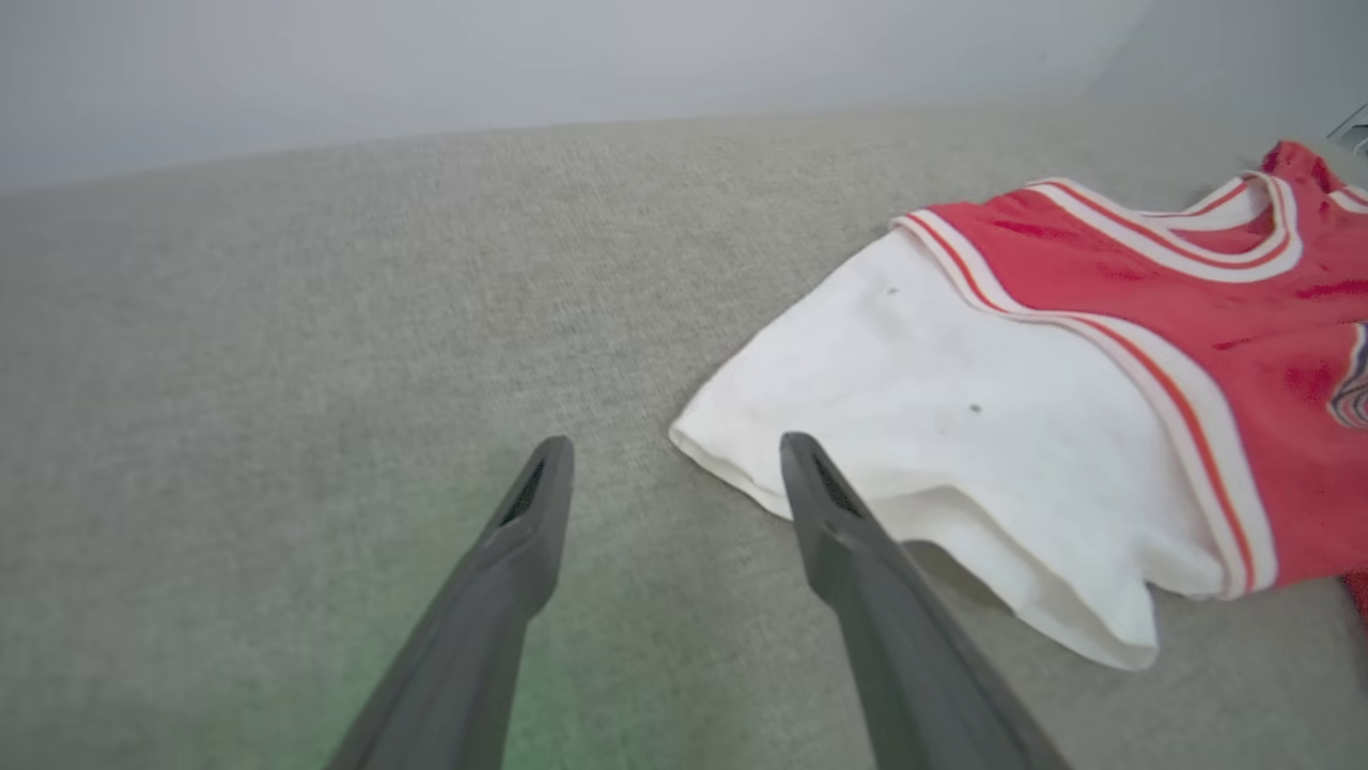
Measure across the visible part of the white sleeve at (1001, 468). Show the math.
Physical size ≈ 13.4 cm
Edges: (764, 328), (1214, 594)
Apparent size = √((1214 − 764)² + (594 − 328)²) = 523 px
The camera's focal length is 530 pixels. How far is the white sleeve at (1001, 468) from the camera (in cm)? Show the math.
Distance = focal length × physical size / apparent size = 530 × 13.4 / 523 = 13.6 cm
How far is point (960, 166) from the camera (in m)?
0.24
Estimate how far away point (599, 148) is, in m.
0.22
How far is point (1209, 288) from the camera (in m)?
0.19
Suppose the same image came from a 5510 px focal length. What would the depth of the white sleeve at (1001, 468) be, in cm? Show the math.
Distance = focal length × physical size / apparent size = 5510 × 13.4 / 523 = 141.2 cm
